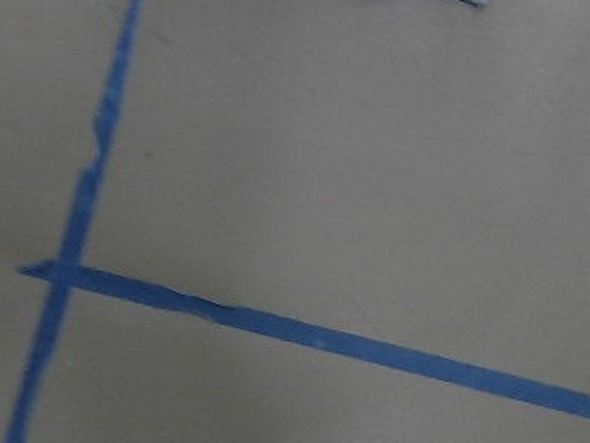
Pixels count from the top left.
Q1. Give the depth of the point at (579,420) relative to the camera.
(A) 0.337 metres (B) 0.516 metres (C) 0.220 metres
A1. A

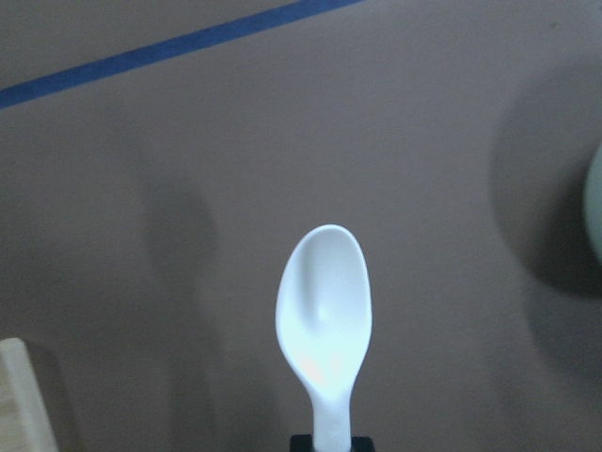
Q2. Give the depth of the point at (583,408) relative to the camera.
(A) 0.130 metres (B) 0.061 metres (C) 0.277 metres (D) 0.589 metres
A2. C

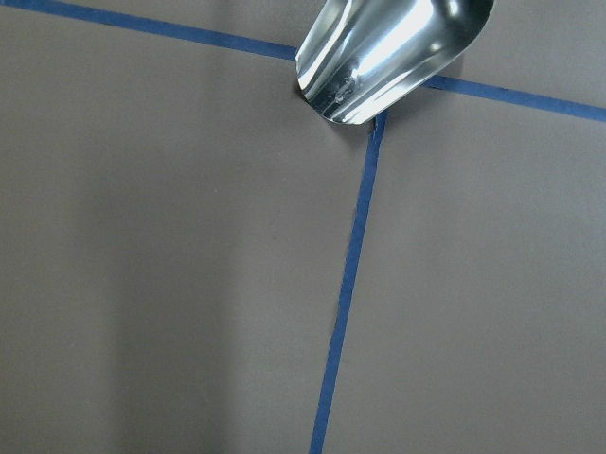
Q3. Give the depth of the point at (296,289) relative to the camera.
(A) 0.681 metres (B) 0.345 metres (C) 0.174 metres
A3. B

